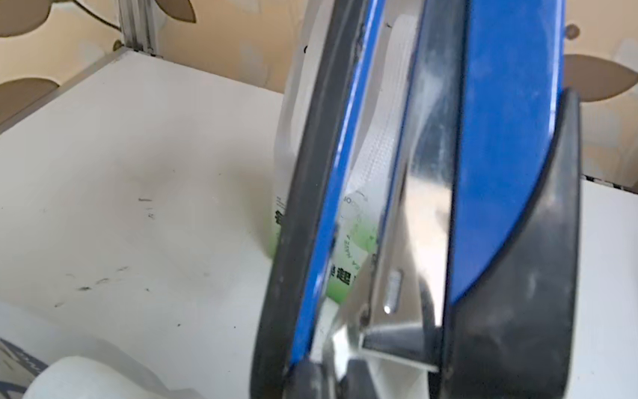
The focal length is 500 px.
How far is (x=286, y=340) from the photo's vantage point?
94 mm

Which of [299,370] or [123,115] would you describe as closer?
[299,370]

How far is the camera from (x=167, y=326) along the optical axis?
0.403 meters

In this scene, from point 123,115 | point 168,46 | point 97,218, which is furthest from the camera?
point 168,46

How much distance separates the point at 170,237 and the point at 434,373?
1.290 feet

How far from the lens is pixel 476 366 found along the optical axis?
0.094 meters

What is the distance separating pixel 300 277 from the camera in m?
0.093

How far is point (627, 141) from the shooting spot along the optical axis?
58.8 centimetres

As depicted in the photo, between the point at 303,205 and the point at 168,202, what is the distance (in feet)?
1.388

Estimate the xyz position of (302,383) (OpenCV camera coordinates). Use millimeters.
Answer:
(-2, 27, 89)

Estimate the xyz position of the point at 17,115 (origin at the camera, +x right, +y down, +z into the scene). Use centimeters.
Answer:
(-35.5, -9.6, 59.5)

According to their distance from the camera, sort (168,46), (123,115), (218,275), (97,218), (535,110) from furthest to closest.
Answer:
(168,46)
(123,115)
(97,218)
(218,275)
(535,110)

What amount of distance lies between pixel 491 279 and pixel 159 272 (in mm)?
382

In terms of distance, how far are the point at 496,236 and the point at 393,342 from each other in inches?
1.03

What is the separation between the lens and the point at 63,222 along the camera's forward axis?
46.8 centimetres

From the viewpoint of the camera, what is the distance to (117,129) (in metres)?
0.566

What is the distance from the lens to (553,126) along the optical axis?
9.2 cm

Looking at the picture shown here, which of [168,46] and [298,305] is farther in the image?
[168,46]

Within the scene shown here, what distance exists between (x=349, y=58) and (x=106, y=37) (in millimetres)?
700

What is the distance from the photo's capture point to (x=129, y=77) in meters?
0.644

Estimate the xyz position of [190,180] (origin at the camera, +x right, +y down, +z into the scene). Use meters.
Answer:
(-0.129, -0.021, 0.514)

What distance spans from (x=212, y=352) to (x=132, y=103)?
332 millimetres
